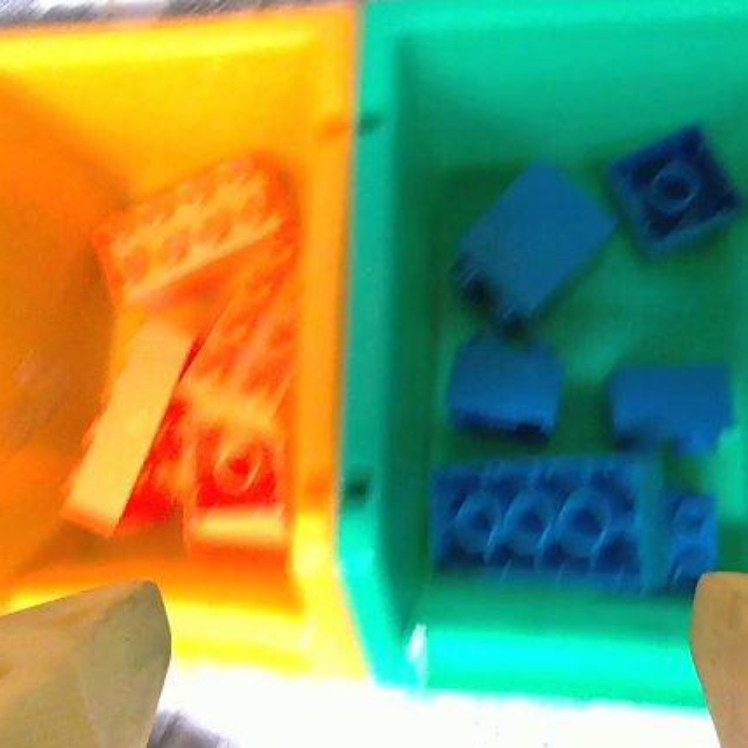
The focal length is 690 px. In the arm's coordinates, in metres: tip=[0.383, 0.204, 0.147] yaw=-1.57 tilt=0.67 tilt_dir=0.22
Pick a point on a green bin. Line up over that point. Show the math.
Green bin: at (626, 35)
Going straight down, the gripper lands at: (489, 552)
Offset right in the image ≈ 0.042 m
Offset up in the image ≈ 0.126 m
Image right, in the arm's axes = (cos(yaw), sin(yaw)) = (cos(-1.57), sin(-1.57)) = (0.001, -1.000)
Image up, in the arm's axes = (-sin(yaw), cos(yaw)) = (1.000, 0.001)
Move = offset right × image right + offset up × image up = 0.042 × (0.001, -1.000) + 0.126 × (1.000, 0.001) = (0.126, -0.042) m
New position = tip + move = (0.383, 0.204) + (0.126, -0.042) = (0.509, 0.162) m
Length of the move = √(0.126² + (-0.042)²) = 0.133 m
Lined up to begin with (within 0.02 m)? 0.133 ≥ 0.02, so no
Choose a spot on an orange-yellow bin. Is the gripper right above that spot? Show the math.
Orange-yellow bin: at (14, 105)
Going straight down, the gripper lands at: (489, 552)
Offset right in the image ≈ -0.134 m
Offset up in the image ≈ 0.132 m
Image right, in the arm's axes = (cos(yaw), sin(yaw)) = (cos(-1.57), sin(-1.57)) = (0.001, -1.000)
Image up, in the arm's axes = (-sin(yaw), cos(yaw)) = (1.000, 0.001)
Move = offset right × image right + offset up × image up = -0.134 × (0.001, -1.000) + 0.132 × (1.000, 0.001) = (0.132, 0.134) m
New position = tip + move = (0.383, 0.204) + (0.132, 0.134) = (0.515, 0.338) m
Length of the move = √(0.132² + 0.134²) = 0.188 m
Lined up (within 0.02 m)? 0.188 ≥ 0.02, so no
